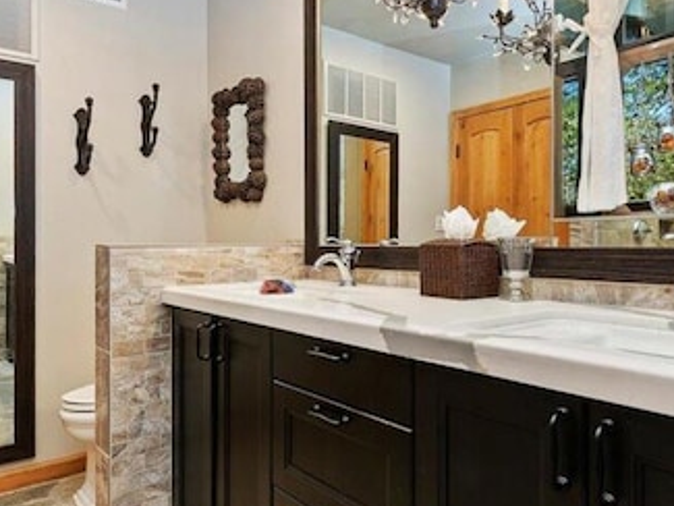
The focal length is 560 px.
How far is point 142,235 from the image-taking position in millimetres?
2997

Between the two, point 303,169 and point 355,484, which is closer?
point 355,484

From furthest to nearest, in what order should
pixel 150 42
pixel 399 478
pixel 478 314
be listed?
pixel 150 42, pixel 478 314, pixel 399 478

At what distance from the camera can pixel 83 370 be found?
2.80 meters

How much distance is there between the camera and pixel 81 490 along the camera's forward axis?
8.00 ft

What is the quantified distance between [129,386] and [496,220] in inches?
53.5

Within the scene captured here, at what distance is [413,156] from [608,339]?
0.97m

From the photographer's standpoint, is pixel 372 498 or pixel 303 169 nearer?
pixel 372 498

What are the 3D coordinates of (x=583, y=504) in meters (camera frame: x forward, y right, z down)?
(0.84, 0.37, 0.38)

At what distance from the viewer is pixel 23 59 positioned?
262cm

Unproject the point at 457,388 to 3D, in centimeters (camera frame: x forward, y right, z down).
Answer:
(102, 22, 25)

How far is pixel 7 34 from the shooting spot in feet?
8.45

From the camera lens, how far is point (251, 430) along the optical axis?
157 cm

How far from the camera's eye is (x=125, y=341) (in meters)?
1.95

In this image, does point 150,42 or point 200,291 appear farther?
point 150,42

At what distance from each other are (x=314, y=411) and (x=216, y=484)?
2.01 ft

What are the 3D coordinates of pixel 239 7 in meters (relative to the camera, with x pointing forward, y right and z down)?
(2.92, -0.51, -1.29)

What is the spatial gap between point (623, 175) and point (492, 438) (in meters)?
0.84

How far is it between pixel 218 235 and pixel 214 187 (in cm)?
27

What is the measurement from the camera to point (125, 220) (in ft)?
9.64

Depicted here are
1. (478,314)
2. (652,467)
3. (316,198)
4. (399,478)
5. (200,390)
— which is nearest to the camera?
(652,467)

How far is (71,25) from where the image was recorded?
2.75 metres

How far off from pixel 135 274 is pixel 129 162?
1196 mm
